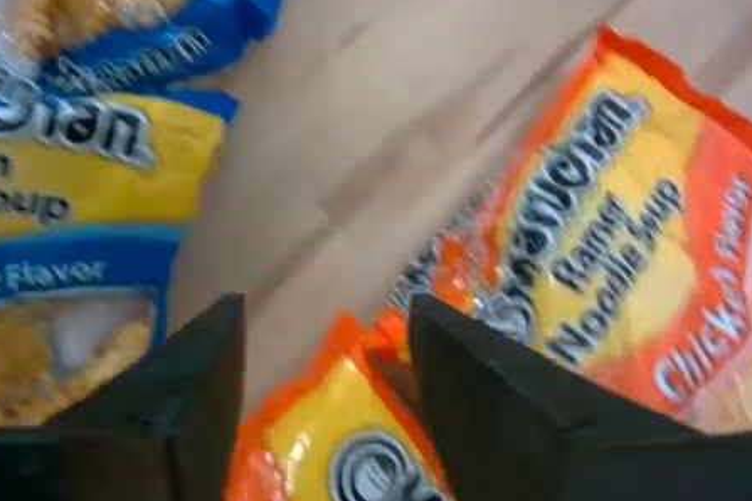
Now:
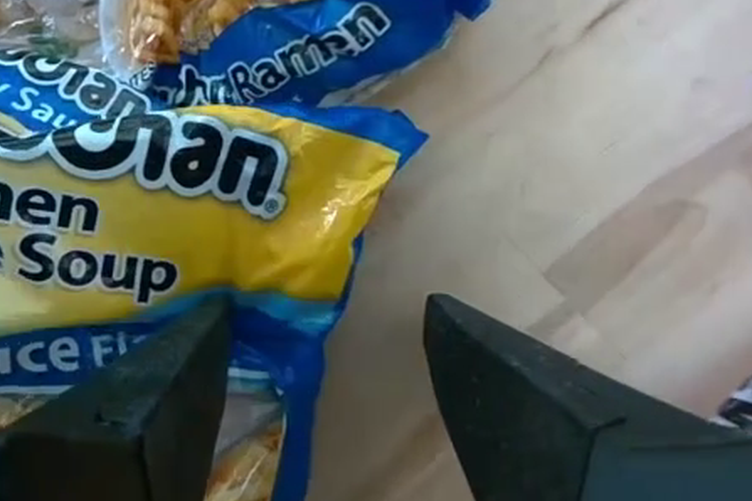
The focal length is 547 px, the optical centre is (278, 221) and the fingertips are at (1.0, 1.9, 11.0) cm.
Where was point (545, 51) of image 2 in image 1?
[318, 56]
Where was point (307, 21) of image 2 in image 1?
[153, 36]
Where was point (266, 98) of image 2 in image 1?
[127, 84]
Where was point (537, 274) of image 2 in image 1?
[314, 204]
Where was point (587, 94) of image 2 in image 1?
[344, 86]
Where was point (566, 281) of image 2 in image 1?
[329, 207]
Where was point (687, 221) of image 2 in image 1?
[398, 166]
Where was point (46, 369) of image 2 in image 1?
out of view
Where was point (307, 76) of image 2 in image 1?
[155, 72]
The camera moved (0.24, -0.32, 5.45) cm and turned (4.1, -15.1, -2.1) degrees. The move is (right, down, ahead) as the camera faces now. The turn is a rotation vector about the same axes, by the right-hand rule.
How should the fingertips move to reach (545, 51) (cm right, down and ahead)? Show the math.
Match in image 1: (318, 56)
Lens distortion: small
With the camera's turn undone = (318, 56) rotated by (-4.1, 15.1, 2.1) degrees = (473, 94)
Shift in x = 473 - 545 = -72 px
Pixels from centre = 473 - 278 = 195 px
Depth = (focal length × move right - pixels from centre × move ahead) / shift = (547 × 0.24 - 195 × 5.45) / (-72) = (131.28 - 1062.75) / (-72) = -931.47 / (-72) = 12.9 cm
Right of the camera = (x - centre x) × depth / focal length = (545 - 278) × 12.9 / 547 = 6.3 cm
Down from the camera = (y - centre y) × depth / focal length = (51 - 221) × 12.9 / 547 = -4.0 cm
From the fingertips = (right, down, depth) - fingertips = (6.3, -4.0, 12.9) - (1.0, 1.9, 11.0) = (5.3, -5.9, 1.9) cm
Between the fingers? no
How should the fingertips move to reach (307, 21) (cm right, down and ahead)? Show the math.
Match in image 1: (153, 36)
Lens distortion: small
With the camera's turn undone = (153, 36) rotated by (-4.1, 15.1, 2.1) degrees = (306, 81)
Shift in y = 81 - 21 = 60 px
Pixels from centre = 81 - 221 = -140 px
Depth = (focal length × move down - pixels from centre × move ahead) / shift = (547 × (-0.32) - (-140) × 5.45) / 60 = (-175.04 - (-763)) / 60 = 587.96 / 60 = 9.8 cm
Right of the camera = (x - centre x) × depth / focal length = (307 - 278) × 9.8 / 547 = 0.5 cm
Down from the camera = (y - centre y) × depth / focal length = (21 - 221) × 9.8 / 547 = -3.6 cm
From the fingertips = (right, down, depth) - fingertips = (0.5, -3.6, 9.8) - (1.0, 1.9, 11.0) = (-0.5, -5.5, -1.2) cm
Between the fingers? no
